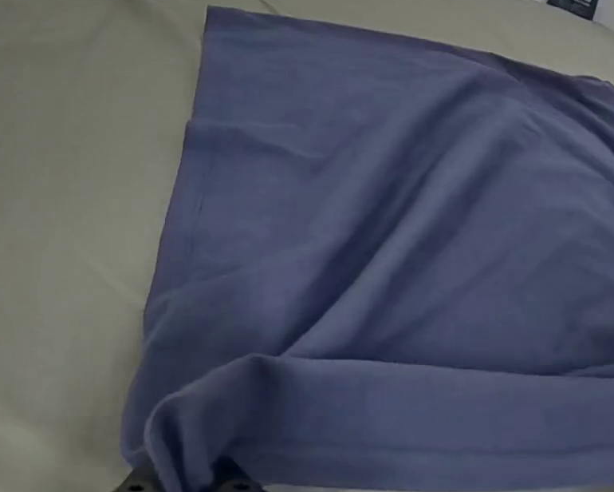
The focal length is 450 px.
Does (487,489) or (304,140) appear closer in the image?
(487,489)

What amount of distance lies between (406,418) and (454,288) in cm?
8.9

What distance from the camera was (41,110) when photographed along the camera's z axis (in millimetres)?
279

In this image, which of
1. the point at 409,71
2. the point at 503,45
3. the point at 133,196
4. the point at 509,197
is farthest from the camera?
the point at 503,45

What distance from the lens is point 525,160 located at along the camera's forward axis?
31.7cm

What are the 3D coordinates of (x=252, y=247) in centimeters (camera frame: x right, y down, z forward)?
(-2.7, 0.1, 22.3)

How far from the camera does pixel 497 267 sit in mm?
245

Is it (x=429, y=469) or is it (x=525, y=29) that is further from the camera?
(x=525, y=29)

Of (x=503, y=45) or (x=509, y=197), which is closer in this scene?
(x=509, y=197)

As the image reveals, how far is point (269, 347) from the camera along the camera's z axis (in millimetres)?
185

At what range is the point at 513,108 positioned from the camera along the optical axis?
35.6cm

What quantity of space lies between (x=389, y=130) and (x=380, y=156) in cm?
2.9

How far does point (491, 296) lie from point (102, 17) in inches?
17.15

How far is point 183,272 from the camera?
0.684 ft

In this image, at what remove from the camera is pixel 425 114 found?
1.055ft

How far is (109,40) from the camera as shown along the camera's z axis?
36.4 cm

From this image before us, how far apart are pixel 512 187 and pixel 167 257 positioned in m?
0.23

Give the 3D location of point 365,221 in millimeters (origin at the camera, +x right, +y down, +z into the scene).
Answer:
(32, -13, 247)

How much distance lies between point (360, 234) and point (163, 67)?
0.22m

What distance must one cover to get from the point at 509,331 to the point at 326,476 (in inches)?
4.82

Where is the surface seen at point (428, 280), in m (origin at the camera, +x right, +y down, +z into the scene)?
(0.062, 0.017, 0.228)

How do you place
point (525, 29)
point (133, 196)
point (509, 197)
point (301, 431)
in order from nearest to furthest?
point (301, 431), point (133, 196), point (509, 197), point (525, 29)

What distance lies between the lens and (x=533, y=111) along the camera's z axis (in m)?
0.36
